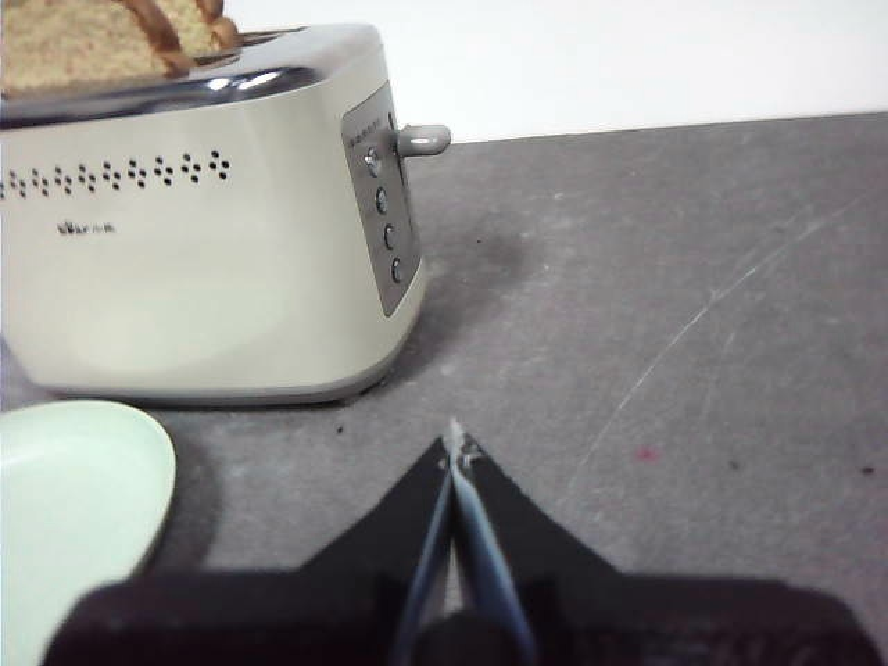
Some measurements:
Seen from the wrist camera, if a straight sideways move brings the gripper against the toaster at (210, 224), which side of the toaster at (210, 224), left or right, stays untouched?
(A) right (B) left
B
Poking the bread at (83, 47) so it moves away from the image's vertical centre line: left or right side?
(A) right (B) left
A
